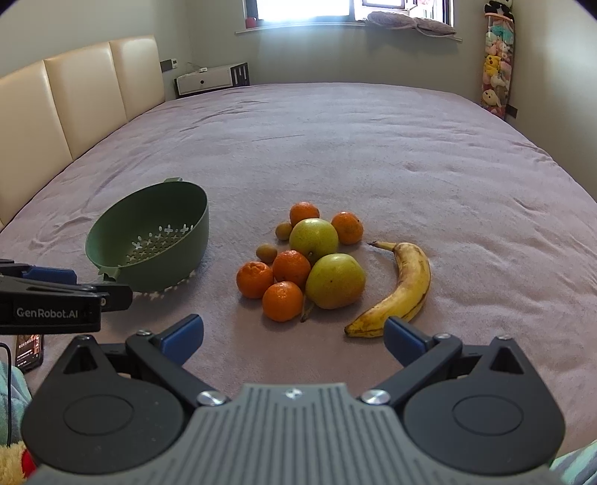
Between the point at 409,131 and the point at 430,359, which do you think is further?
the point at 409,131

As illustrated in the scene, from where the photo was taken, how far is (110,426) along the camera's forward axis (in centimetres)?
4.1

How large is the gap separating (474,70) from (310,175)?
92.49 inches

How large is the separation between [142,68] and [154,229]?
58.34 inches

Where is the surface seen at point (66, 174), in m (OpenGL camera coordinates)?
(-0.912, 0.313, -0.810)

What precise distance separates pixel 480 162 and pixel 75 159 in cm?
152.3

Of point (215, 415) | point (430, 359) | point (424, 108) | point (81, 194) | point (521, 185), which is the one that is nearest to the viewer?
point (215, 415)

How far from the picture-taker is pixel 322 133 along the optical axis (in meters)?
0.734

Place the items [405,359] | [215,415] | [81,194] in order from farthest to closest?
1. [81,194]
2. [405,359]
3. [215,415]

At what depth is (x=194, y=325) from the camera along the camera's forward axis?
0.390 ft

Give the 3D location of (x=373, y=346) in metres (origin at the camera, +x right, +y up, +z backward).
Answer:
(0.082, -0.099, -0.275)

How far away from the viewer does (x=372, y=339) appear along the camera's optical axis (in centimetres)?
28.0

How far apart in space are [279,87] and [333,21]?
1.073 meters

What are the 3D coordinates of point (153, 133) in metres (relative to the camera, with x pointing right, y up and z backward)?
(-0.578, 0.486, -0.964)

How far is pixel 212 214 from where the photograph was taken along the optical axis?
1.559ft

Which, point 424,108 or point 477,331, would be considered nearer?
point 477,331

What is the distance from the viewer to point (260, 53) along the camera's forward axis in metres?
1.878

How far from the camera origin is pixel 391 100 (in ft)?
3.372

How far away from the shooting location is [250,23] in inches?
67.06

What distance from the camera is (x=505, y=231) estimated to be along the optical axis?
37.9 cm

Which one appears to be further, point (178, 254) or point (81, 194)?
point (81, 194)

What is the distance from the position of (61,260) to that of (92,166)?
1.877 ft

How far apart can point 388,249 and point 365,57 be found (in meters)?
2.175
